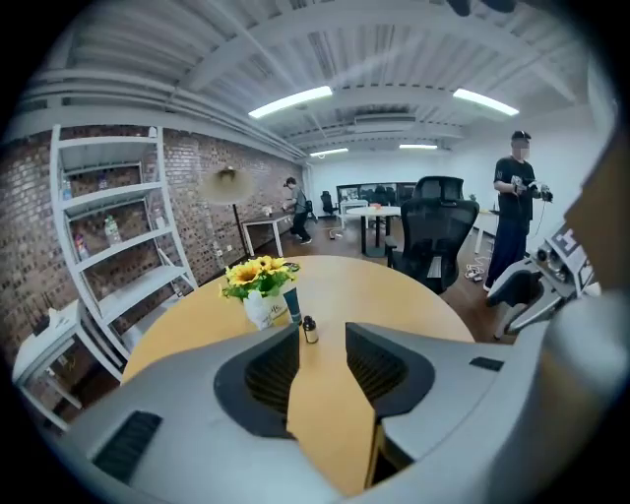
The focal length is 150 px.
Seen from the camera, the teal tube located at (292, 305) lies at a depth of 1.2 ft.
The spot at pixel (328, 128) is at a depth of 10.8 ft.
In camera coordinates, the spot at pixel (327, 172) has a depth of 17.1 ft.
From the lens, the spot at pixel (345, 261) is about 2.3 ft away.
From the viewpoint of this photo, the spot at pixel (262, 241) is 11.2 ft away.
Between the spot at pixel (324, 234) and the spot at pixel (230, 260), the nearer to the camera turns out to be the spot at pixel (230, 260).
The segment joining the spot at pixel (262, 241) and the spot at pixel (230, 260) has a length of 3.4 ft.
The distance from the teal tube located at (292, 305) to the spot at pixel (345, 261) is 1.4 ft.
